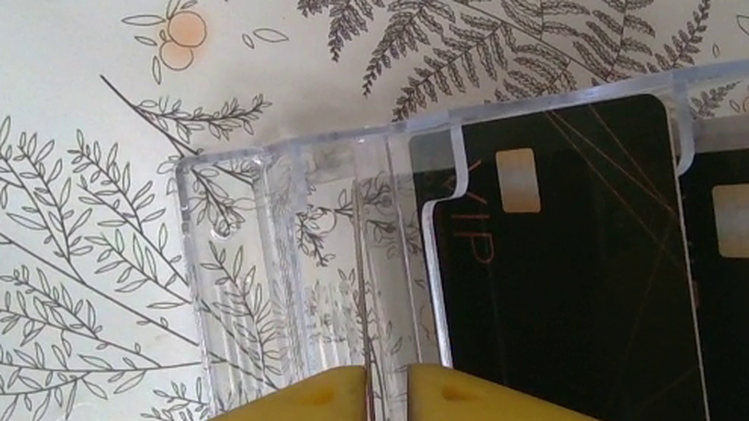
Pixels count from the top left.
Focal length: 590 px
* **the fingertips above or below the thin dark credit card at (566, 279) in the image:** Below.
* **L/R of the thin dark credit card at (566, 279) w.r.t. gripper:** Right.
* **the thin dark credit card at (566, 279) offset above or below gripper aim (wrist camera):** 0.7 inches up.
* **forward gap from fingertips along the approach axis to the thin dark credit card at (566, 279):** 0.2 inches.
